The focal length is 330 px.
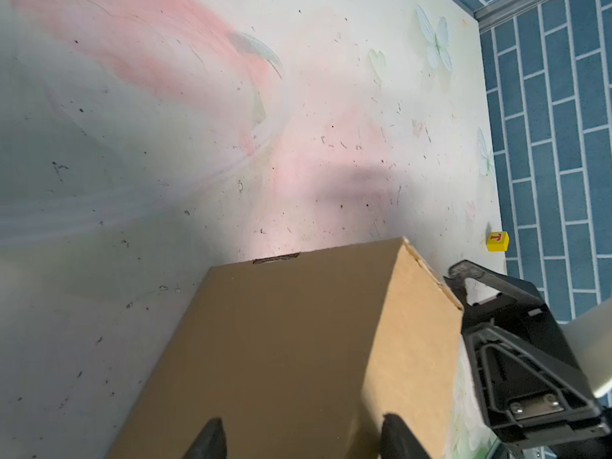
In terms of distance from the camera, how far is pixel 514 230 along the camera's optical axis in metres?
0.738

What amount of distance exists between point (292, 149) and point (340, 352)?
0.214 m

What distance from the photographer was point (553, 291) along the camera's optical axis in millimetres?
702

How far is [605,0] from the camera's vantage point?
0.607m

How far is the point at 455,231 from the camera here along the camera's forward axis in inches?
20.62

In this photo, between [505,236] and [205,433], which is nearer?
[205,433]

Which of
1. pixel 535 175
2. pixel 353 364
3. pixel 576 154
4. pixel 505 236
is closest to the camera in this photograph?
pixel 353 364

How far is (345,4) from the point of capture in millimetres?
371

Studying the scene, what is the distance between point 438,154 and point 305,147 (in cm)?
27.9

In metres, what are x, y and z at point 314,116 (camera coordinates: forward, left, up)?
(0.320, -0.008, 0.099)

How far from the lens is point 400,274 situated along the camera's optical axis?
0.122 m

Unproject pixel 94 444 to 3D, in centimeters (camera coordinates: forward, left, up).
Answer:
(17.6, 11.4, -10.8)

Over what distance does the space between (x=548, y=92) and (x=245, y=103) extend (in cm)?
68.5

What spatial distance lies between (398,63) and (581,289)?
581 mm

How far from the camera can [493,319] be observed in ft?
0.887

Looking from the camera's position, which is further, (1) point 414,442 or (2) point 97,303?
(2) point 97,303

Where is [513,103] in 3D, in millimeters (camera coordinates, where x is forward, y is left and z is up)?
(715, -436, 246)

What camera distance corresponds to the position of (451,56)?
57.1 cm

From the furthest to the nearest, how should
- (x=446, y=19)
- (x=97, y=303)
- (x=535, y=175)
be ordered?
(x=535, y=175), (x=446, y=19), (x=97, y=303)

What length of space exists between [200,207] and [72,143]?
0.079 meters

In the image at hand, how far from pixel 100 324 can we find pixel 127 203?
0.065m

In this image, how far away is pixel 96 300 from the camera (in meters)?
0.184

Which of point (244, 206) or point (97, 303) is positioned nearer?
point (97, 303)
